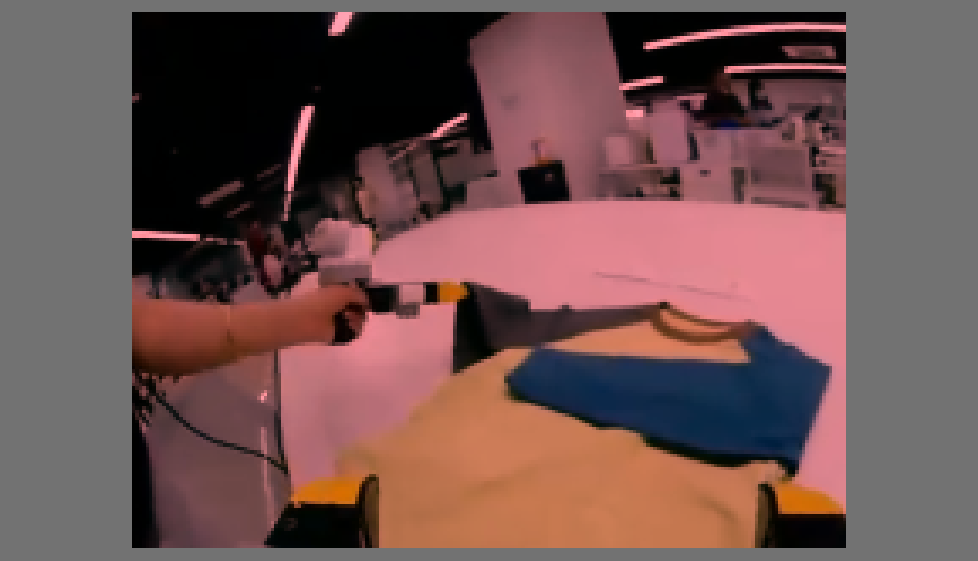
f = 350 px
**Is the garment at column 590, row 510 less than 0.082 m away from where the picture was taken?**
no

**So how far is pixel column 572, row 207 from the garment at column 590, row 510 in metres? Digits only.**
1.18

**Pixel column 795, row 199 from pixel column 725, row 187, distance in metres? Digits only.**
0.50

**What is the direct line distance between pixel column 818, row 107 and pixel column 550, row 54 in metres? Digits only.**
4.58

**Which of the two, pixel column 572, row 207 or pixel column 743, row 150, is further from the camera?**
pixel column 743, row 150

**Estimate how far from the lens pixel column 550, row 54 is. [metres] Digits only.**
2.71

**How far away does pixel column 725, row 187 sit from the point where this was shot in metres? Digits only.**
1.90

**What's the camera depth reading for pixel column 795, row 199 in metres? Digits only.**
1.50

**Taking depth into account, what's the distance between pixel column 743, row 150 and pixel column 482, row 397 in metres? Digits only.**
2.35

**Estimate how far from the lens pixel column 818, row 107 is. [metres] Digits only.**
3.24

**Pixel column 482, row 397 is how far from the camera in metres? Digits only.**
0.37

